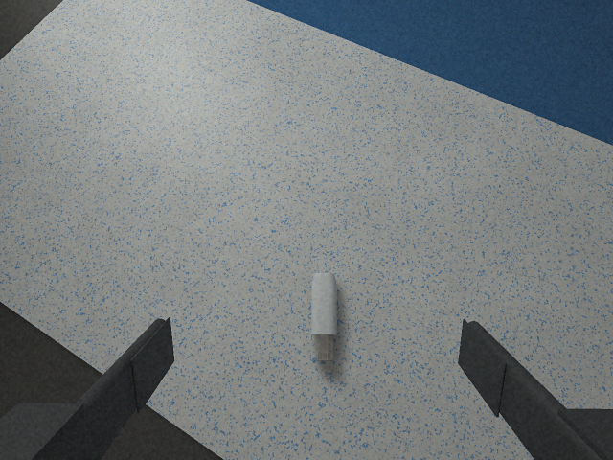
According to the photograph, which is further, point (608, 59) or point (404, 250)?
point (608, 59)

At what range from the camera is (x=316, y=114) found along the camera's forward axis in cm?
26.1

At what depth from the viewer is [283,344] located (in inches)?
8.16

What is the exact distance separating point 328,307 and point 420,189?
11.2 centimetres

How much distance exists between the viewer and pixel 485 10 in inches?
45.75

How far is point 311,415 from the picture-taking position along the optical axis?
0.19m

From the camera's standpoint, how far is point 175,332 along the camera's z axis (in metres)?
0.21

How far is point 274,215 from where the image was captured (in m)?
0.23

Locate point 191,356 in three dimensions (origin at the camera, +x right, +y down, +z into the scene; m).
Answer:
(-0.074, 0.081, 0.207)

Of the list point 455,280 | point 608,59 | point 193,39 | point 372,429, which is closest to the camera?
point 372,429

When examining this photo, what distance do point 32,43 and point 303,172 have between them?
11.14 inches

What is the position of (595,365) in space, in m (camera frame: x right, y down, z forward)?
(0.178, 0.083, 0.198)

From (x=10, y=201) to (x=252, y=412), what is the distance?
239 mm

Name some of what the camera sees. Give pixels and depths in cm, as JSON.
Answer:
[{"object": "plug", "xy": [324, 315], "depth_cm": 20.1}]

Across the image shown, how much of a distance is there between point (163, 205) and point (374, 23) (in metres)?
1.22

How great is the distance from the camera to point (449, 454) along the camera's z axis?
18.6 cm

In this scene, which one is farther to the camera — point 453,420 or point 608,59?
point 608,59

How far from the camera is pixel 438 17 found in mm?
1157
